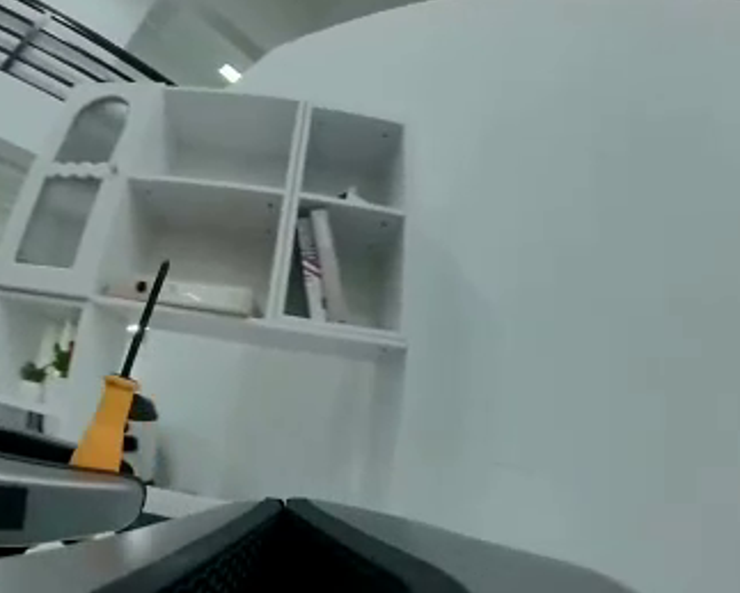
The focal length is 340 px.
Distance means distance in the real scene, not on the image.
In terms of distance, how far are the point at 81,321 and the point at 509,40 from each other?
1644 millimetres

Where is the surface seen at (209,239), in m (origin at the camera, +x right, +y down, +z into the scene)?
(-0.443, -0.168, 0.894)

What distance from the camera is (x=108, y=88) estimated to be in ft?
2.348

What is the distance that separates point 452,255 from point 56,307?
1.036 m

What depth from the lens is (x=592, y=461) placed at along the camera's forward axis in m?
0.666

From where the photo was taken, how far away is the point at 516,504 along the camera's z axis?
2.339 feet

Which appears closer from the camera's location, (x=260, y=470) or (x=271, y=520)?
(x=271, y=520)

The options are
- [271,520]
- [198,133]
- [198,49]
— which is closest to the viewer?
[271,520]

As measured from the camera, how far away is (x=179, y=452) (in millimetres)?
1256

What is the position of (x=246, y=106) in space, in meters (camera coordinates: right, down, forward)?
(-0.320, -0.534, 0.856)

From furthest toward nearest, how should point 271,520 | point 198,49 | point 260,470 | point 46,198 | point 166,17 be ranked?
point 198,49, point 166,17, point 260,470, point 46,198, point 271,520

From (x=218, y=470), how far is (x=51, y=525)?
129.9cm

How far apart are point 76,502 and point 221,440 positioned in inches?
50.46

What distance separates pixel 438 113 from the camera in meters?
1.209

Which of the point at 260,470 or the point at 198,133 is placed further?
the point at 260,470

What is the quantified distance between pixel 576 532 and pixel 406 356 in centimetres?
54.2

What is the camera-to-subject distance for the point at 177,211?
0.805 meters

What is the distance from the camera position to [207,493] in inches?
44.49

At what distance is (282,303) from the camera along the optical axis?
2.235 feet

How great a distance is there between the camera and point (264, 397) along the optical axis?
3.861 ft

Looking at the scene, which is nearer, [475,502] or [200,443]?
[475,502]

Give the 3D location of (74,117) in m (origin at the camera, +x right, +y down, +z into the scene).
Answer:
(-0.758, -0.509, 0.666)

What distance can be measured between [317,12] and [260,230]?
4.276 m
